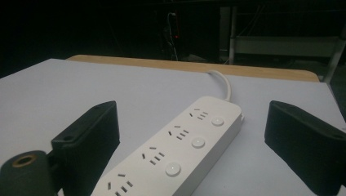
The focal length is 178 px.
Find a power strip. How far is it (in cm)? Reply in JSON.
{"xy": [179, 149], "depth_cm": 19.3}
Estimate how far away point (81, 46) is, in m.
1.32
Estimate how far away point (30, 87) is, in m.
0.45
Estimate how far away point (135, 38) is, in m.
1.68
